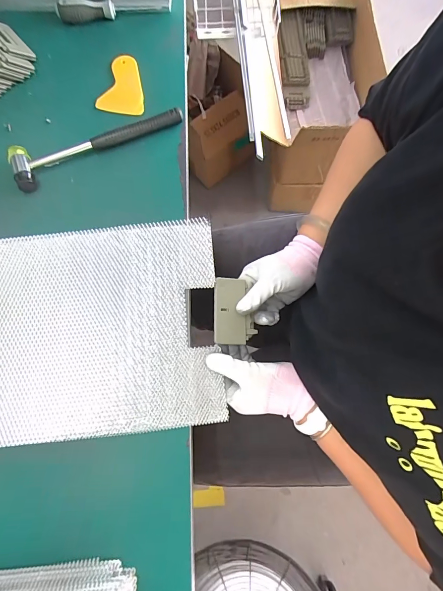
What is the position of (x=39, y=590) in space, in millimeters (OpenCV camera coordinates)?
(-177, 287, 315)

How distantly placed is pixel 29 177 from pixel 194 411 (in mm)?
371

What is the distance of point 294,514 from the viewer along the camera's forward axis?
1.015 metres

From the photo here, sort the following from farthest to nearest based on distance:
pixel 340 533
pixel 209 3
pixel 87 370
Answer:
pixel 340 533 → pixel 209 3 → pixel 87 370

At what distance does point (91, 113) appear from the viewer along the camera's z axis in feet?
1.575

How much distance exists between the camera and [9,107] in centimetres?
47.7

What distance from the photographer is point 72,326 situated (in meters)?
0.399

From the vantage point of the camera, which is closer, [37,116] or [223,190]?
[37,116]

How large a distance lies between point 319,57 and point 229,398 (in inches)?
43.22

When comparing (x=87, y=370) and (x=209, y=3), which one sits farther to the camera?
(x=209, y=3)

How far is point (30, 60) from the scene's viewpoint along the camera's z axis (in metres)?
0.488

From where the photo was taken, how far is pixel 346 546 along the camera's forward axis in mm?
989

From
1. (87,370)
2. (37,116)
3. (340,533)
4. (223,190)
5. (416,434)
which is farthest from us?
(223,190)

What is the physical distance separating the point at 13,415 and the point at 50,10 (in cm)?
60.9

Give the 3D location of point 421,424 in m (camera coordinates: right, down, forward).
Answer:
(0.137, 0.088, 0.219)

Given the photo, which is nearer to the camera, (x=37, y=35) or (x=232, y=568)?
(x=37, y=35)

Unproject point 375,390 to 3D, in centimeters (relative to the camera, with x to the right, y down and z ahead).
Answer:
(11.9, 7.4, 24.8)

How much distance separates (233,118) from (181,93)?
50.1cm

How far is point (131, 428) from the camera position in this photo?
364mm

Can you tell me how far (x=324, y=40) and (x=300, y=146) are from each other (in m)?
0.406

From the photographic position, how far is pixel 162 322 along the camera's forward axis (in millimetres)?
399

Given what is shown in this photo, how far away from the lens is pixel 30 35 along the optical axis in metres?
0.496

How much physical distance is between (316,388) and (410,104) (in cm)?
27.4
